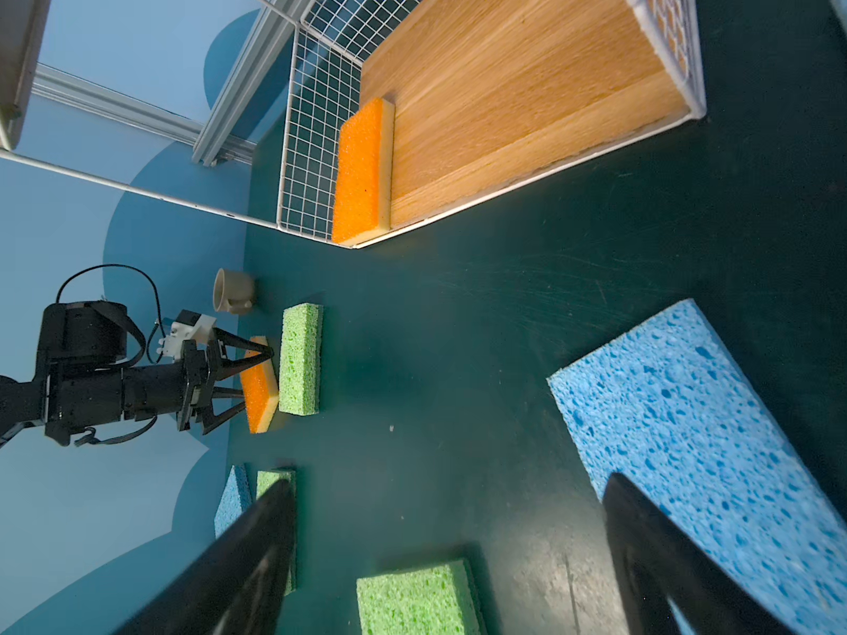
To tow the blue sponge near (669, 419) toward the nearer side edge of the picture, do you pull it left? no
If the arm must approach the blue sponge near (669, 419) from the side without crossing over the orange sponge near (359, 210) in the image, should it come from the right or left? right
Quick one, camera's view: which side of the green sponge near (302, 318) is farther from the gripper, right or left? left
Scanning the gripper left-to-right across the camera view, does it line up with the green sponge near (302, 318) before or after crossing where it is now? before
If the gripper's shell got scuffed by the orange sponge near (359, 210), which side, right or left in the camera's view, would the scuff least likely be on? right
